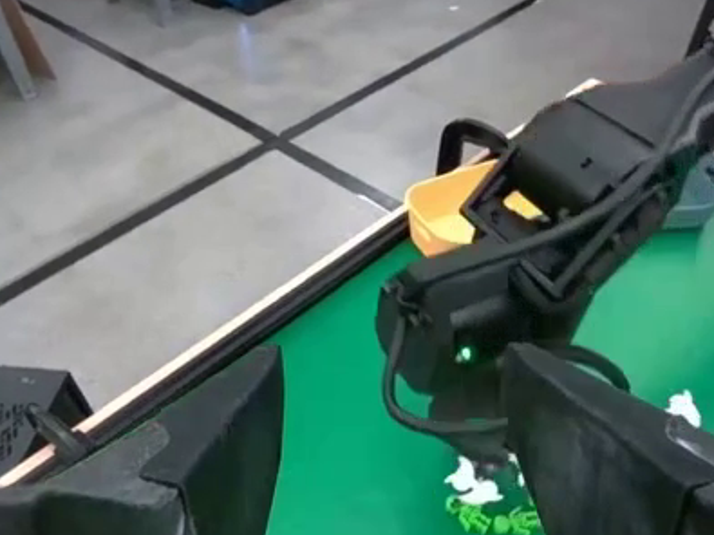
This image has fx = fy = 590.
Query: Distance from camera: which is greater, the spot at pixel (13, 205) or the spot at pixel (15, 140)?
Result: spot at pixel (15, 140)
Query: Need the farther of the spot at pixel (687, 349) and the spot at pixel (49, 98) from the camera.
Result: spot at pixel (49, 98)
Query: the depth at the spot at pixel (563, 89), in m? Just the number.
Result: 2.86
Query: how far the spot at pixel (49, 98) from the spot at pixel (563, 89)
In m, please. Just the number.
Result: 2.55
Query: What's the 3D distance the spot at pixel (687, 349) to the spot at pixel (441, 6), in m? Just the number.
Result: 3.52
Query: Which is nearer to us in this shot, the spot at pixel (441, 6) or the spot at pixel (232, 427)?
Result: spot at pixel (232, 427)
